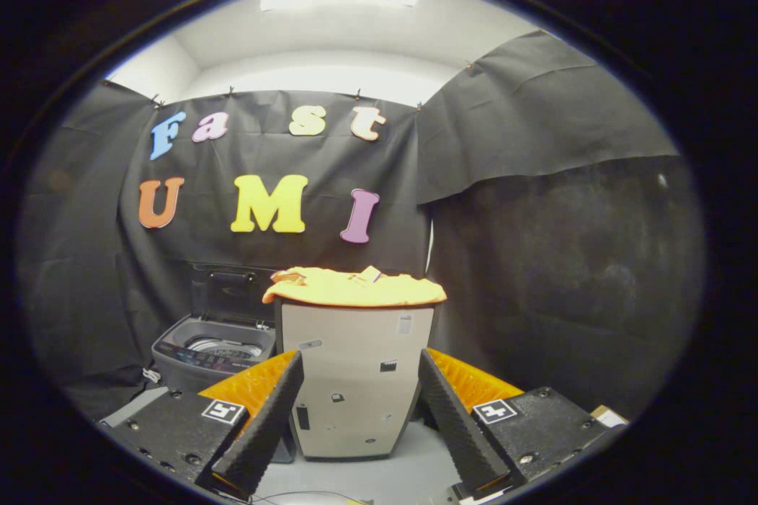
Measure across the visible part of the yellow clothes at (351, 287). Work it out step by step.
True size ≈ 39.0 cm
Edge pixels: (269, 287), (441, 287)
Size in pixels = 441 − 269 = 172 px
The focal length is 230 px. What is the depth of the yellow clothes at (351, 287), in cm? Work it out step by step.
Distance = focal length × true size ÷ size in pixels = 230 × 39.0 ÷ 172 = 52.2 cm
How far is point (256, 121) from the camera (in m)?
0.893
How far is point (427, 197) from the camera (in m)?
1.004
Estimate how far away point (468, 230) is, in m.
0.818
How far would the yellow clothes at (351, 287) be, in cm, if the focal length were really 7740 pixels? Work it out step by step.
Distance = focal length × true size ÷ size in pixels = 7740 × 39.0 ÷ 172 = 1755.0 cm
